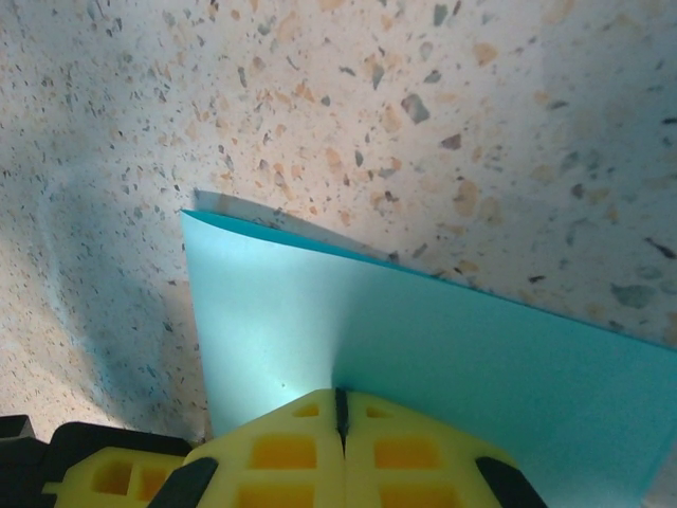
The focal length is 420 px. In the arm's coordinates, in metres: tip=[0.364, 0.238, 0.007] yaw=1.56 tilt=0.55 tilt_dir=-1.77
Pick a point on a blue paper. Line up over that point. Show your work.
Blue paper: at (299, 314)
Where the gripper would land: (347, 410)
Error right in the picture: about -0.009 m
Error up in the picture: about 0.024 m
Picture right, in the arm's axes = (cos(yaw), sin(yaw)) = (cos(1.56), sin(1.56)) = (0.011, 1.000)
Picture up, in the arm's axes = (-sin(yaw), cos(yaw)) = (-1.000, 0.011)
Move = error right * picture right + error up * picture up = -0.009 * (0.011, 1.000) + 0.024 * (-1.000, 0.011) = (-0.024, -0.009) m
Target = tip + move = (0.364, 0.238) + (-0.024, -0.009) = (0.340, 0.229) m
Length of the move = sqrt((-0.024)^2 + (-0.009)^2) = 0.026 m
Lined up already (within 0.02 m)? 0.026 >= 0.02, so no
